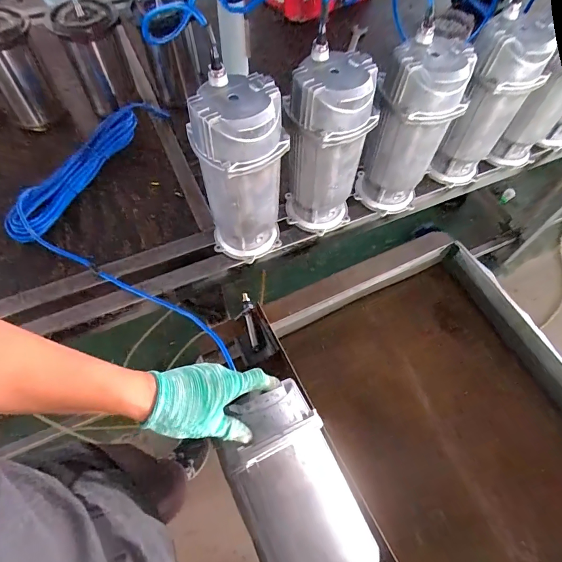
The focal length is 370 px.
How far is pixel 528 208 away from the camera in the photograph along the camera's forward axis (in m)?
1.51

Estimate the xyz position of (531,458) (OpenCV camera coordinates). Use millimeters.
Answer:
(471, 335, 700)

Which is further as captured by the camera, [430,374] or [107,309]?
[430,374]

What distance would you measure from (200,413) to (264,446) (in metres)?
0.09

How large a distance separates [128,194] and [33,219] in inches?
7.39

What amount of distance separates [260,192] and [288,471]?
38.5 cm

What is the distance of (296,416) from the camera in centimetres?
46.3

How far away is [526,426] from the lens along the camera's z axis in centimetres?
71.3

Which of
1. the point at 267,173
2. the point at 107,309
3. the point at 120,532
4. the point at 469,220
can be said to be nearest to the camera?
the point at 120,532

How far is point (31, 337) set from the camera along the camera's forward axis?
368 mm

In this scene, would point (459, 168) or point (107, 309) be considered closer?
point (107, 309)

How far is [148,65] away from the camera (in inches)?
36.92

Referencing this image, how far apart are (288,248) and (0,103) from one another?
2.450ft

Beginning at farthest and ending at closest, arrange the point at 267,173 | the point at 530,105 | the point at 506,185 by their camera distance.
the point at 506,185 > the point at 530,105 > the point at 267,173

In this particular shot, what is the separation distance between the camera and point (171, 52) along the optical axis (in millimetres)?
856

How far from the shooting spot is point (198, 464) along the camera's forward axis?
4.067 ft

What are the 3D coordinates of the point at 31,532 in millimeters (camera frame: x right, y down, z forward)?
(-181, 182, 269)

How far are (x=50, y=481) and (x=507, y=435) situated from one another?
76.9 cm

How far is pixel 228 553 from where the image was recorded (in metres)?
1.14

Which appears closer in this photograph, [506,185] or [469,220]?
[469,220]

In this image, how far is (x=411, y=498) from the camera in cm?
75.5

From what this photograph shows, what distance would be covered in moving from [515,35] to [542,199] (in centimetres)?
107.9

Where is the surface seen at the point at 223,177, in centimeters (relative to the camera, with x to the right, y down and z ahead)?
(-8.3, -14.9, 53.7)
